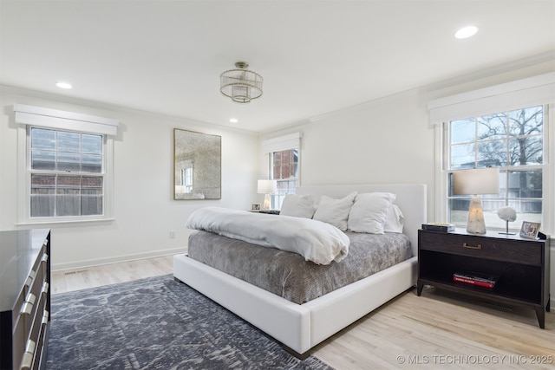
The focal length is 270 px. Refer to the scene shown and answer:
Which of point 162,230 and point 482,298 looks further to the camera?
point 162,230

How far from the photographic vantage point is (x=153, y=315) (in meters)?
2.39

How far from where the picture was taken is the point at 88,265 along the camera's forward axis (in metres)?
3.92

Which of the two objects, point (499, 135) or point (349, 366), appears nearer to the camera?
point (349, 366)

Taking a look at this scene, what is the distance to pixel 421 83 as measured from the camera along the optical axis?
331cm

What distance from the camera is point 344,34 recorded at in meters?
2.27

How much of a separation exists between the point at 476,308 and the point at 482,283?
243mm

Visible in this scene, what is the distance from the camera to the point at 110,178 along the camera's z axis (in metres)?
4.12

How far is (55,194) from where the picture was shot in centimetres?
376

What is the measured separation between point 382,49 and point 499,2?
0.85 meters

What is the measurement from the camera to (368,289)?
227 cm

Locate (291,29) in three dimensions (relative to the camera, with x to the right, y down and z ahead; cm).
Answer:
(12, -126, 221)

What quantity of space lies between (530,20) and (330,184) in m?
2.90

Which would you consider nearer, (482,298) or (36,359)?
(36,359)

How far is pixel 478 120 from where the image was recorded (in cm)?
308

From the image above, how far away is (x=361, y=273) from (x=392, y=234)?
3.22 ft

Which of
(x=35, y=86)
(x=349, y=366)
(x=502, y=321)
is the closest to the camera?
(x=349, y=366)

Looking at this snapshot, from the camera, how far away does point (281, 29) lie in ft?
7.20

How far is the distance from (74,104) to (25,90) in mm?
511

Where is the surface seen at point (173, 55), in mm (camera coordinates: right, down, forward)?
(-1007, -1246, 2631)

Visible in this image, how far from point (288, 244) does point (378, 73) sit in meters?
2.22

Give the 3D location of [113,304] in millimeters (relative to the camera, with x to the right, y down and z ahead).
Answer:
(-1581, 1151, 2625)

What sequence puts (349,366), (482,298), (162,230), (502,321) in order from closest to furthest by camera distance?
(349,366), (502,321), (482,298), (162,230)
